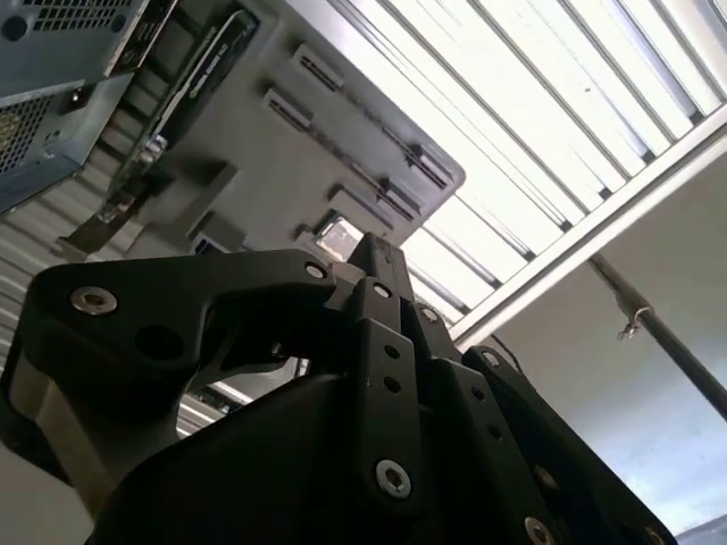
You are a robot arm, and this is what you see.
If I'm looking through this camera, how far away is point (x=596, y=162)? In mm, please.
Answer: It's roughly 354 millimetres from the lens.
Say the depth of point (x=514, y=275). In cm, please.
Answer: I'd estimate 41.0 centimetres.
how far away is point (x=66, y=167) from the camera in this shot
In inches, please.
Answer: 13.3 inches.
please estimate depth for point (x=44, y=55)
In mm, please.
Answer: Its depth is about 204 millimetres.
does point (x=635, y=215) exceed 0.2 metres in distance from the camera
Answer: Yep
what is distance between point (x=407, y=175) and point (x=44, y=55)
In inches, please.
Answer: 9.2 inches
